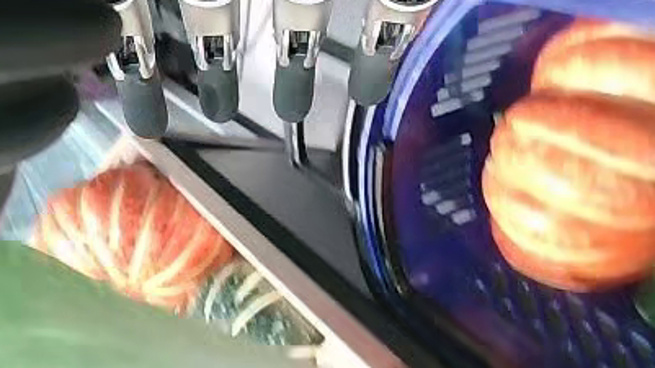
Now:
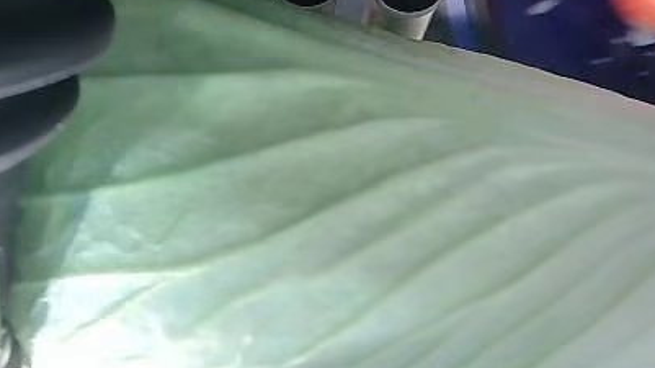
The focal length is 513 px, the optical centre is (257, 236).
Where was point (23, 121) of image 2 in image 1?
on the gripper
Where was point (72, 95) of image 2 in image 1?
on the gripper
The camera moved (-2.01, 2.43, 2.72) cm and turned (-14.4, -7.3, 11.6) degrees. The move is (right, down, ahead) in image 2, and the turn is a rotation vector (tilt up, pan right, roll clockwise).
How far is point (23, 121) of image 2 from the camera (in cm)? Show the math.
Same point in image 1: it moves with the camera, so can't triangulate
Depth by eye ≈ 6.1 cm
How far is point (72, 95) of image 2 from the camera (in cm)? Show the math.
Same point in image 1: it moves with the camera, so can't triangulate
Depth by eye ≈ 6.8 cm
